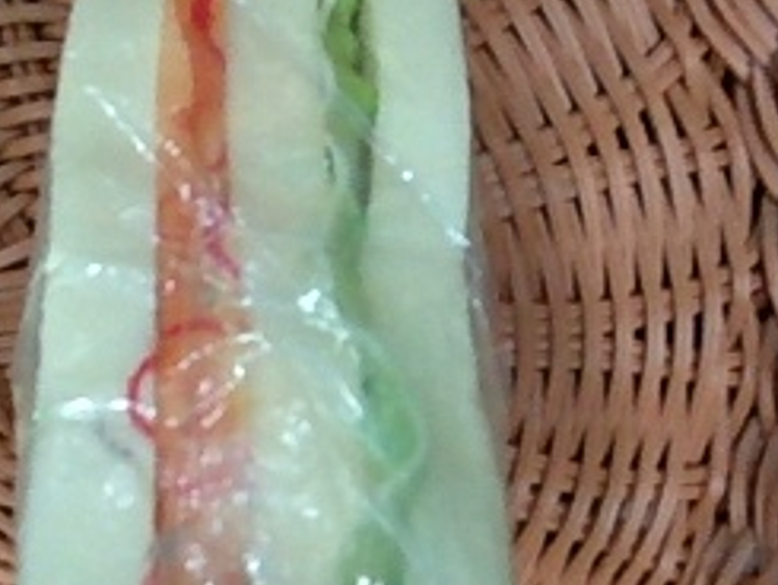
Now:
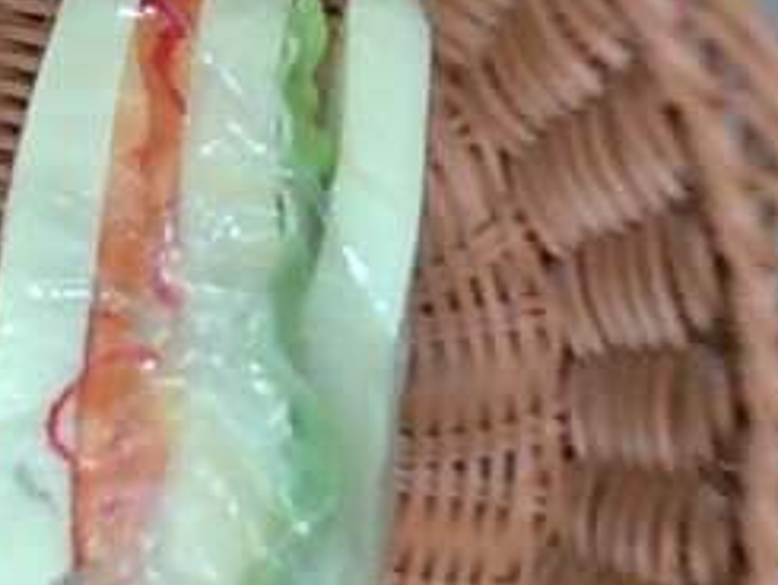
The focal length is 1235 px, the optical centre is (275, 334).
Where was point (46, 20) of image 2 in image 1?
out of view
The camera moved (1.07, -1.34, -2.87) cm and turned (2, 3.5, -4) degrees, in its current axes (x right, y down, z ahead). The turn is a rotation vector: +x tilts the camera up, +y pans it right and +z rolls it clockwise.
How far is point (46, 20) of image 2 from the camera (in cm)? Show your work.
Match in image 1: out of view, so can't triangulate
Estimated depth ≈ 22.0 cm
